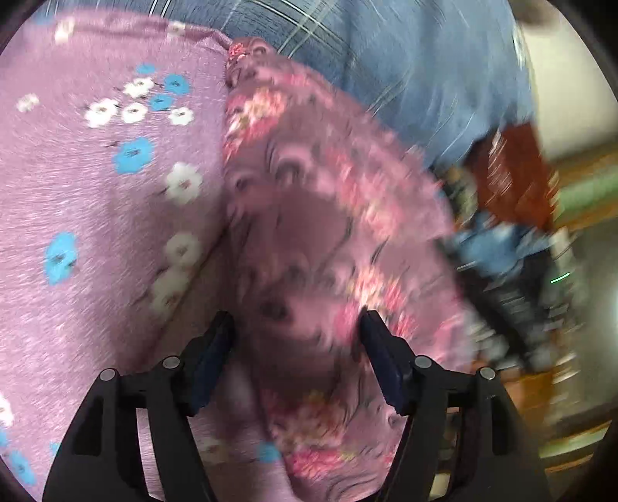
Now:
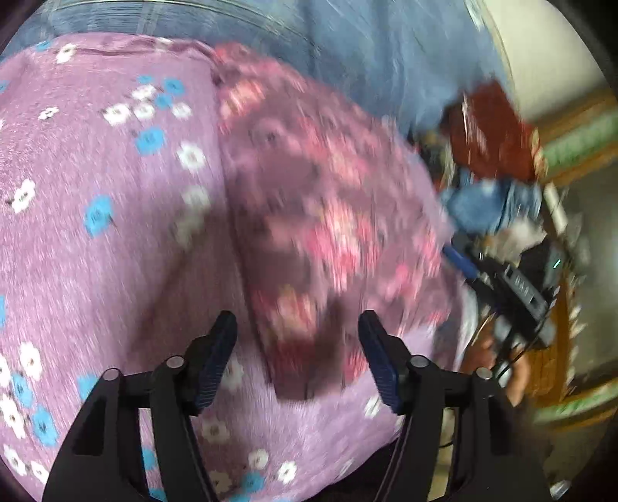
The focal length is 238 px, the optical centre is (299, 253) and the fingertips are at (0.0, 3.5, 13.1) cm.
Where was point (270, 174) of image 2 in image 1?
[290, 224]
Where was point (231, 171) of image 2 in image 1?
[235, 212]
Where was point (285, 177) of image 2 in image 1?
[310, 231]
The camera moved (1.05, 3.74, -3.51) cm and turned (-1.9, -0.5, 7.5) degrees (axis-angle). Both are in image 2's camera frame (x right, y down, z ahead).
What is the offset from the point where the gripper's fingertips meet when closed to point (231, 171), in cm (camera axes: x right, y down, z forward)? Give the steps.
Same point in image 1: (235, 212)
Lens distortion: too large to triangulate
Depth ≈ 15.9 cm
Right of the camera ≈ -4.9 cm
Down from the camera ≈ -5.9 cm
From the fingertips = (right, down, depth) - fingertips = (-4.9, -5.9, 15.9) - (0.0, 3.5, 13.1) = (-4.9, -9.4, 2.8) cm
Between the fingers? no
